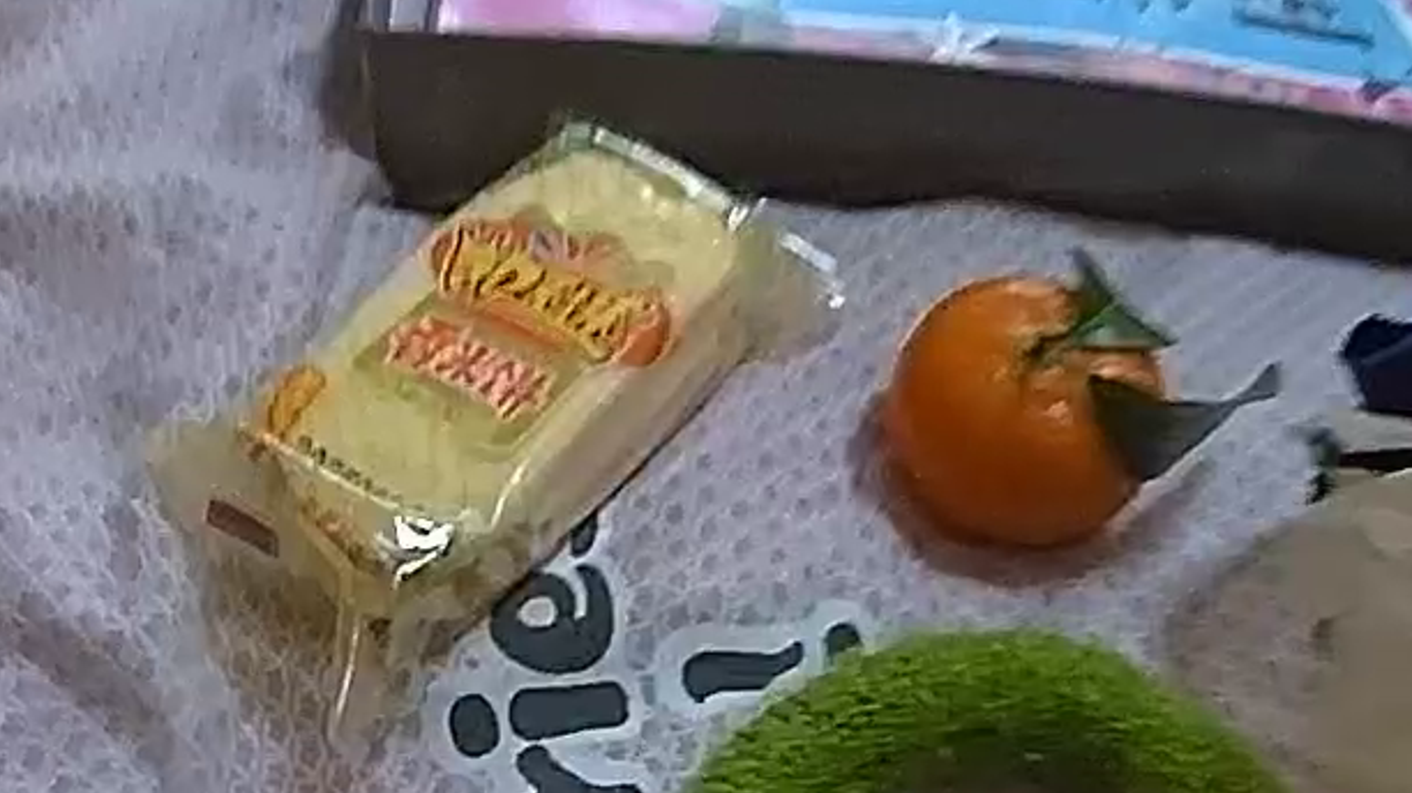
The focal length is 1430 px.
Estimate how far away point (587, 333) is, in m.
0.185
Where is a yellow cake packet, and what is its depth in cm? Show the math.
Position in the image: (536, 349)
Opposite edges: (401, 264), (595, 508)
Apparent size = √((595 − 401)² + (508 − 264)²) = 312 px
Physical size ≈ 4.3 cm
Depth = focal length × physical size ÷ apparent size = 1430 × 4.3 ÷ 312 = 19.7 cm
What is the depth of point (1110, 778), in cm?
15.8
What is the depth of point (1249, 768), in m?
0.149
